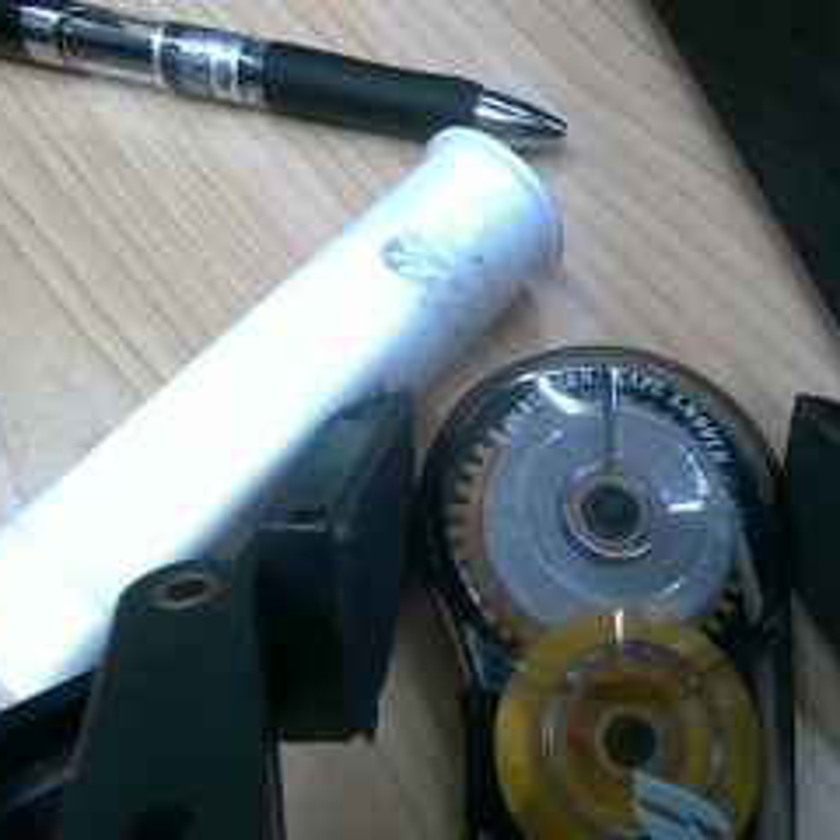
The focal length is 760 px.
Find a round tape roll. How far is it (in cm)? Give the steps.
Pixel: (624, 726)
Endpoints: (498, 722), (757, 722)
Size in pixels = 757 - 498 = 259 px
True size ≈ 2.6 cm
Distance = focal length × true size / size in pixels = 760 × 2.6 / 259 = 7.6 cm
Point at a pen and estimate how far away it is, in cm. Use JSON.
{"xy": [292, 78], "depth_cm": 13.4}
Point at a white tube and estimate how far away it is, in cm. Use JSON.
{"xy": [404, 288], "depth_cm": 10.0}
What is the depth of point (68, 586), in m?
0.08
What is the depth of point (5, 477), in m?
0.11
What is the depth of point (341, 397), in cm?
9.7
